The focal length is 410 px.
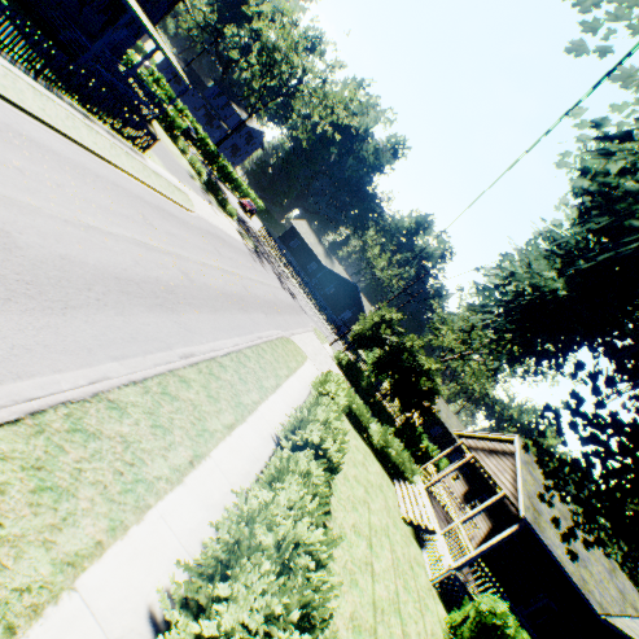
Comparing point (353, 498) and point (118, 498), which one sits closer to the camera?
point (118, 498)

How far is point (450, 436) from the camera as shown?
65856 mm

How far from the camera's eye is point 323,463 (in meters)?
11.5

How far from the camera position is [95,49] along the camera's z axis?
20323mm

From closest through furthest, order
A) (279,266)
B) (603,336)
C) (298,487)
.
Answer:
1. (298,487)
2. (603,336)
3. (279,266)

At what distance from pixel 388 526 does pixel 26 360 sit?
588 inches

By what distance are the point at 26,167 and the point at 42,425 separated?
742 cm

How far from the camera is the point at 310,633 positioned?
528cm

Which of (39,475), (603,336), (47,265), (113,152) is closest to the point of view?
(39,475)

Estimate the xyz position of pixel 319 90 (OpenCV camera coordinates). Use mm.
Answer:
(-161, -30169, 54869)

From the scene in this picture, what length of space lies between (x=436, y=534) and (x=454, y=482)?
49.4ft

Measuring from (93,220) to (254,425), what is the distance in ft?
23.0

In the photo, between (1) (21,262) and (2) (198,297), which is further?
(2) (198,297)

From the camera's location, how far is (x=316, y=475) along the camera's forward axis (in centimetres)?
1013

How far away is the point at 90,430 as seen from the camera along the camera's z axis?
18.8 feet

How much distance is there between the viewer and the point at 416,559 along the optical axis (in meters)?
17.1

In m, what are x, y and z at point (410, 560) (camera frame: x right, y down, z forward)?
(3.46, 9.32, 16.16)

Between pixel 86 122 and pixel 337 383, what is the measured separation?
52.2ft

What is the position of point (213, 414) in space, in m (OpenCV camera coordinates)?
(-2.47, 2.18, 9.41)

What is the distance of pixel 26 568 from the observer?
152 inches

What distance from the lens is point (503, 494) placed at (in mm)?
18641

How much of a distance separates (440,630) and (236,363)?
36.3 feet

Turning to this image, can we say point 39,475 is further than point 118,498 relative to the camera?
No
